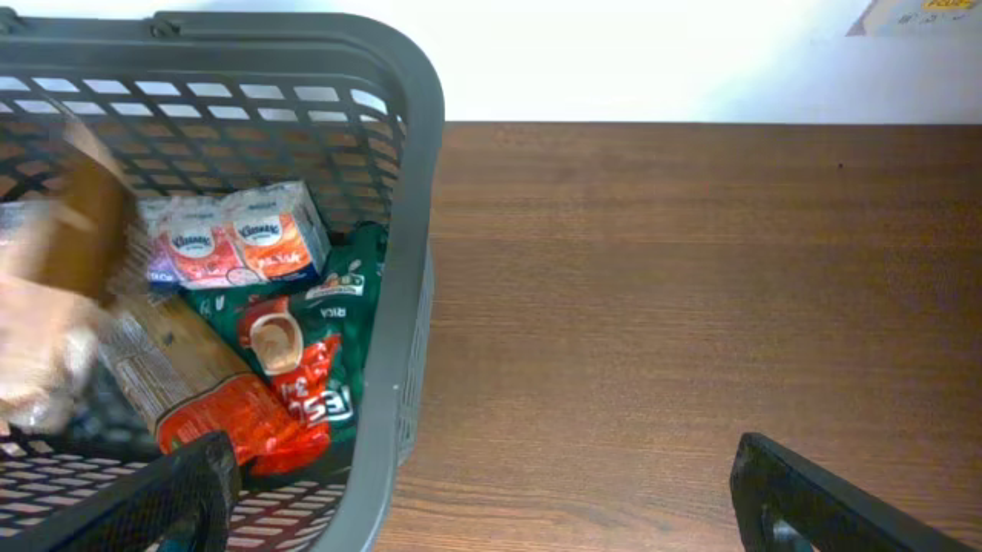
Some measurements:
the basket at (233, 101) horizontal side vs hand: left
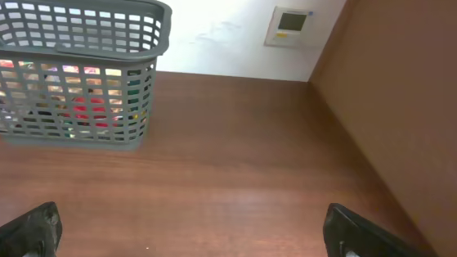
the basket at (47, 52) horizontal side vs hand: left
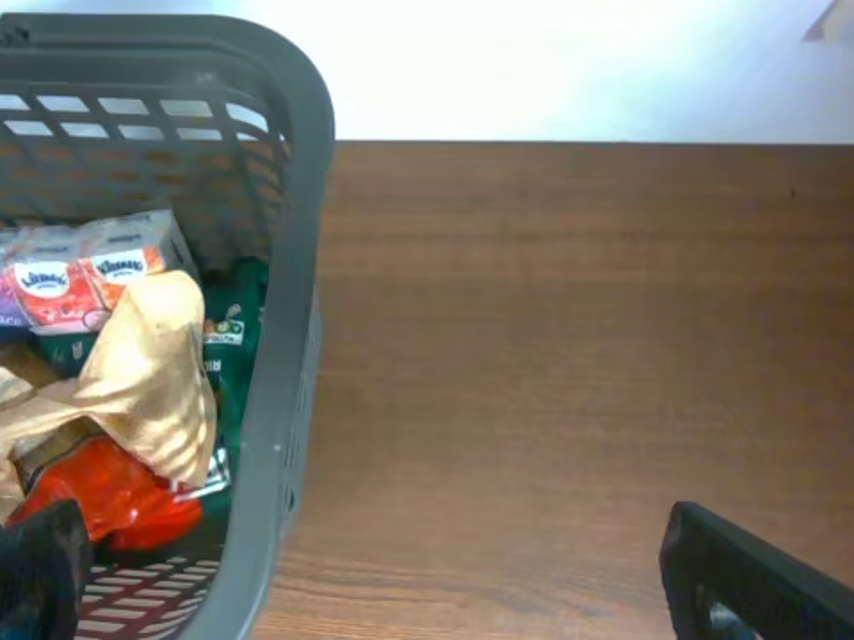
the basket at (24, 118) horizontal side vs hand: left
